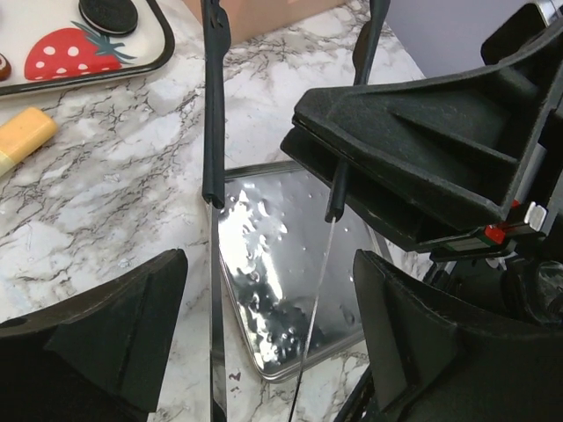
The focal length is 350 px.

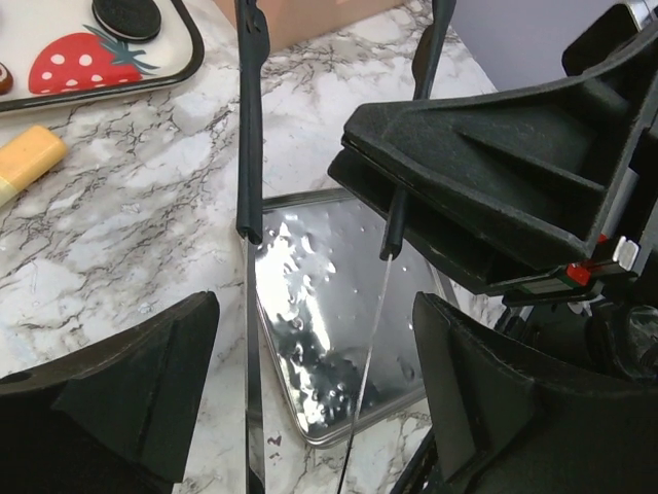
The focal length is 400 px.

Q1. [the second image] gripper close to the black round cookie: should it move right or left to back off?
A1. right

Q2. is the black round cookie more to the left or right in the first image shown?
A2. left

